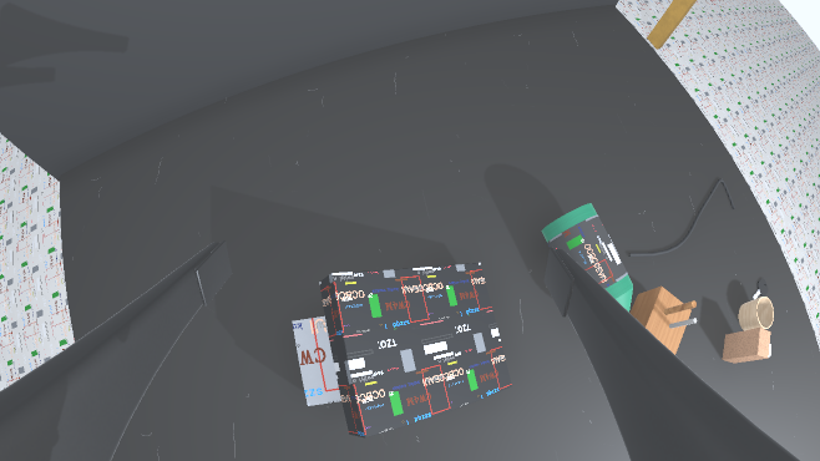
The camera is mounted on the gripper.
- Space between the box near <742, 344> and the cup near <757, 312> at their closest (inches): 0.8
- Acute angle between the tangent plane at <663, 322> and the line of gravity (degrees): 89
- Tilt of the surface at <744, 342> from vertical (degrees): 0
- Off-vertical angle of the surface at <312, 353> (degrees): 90
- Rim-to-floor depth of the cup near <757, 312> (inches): 1.4
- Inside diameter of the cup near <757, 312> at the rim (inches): 1.8
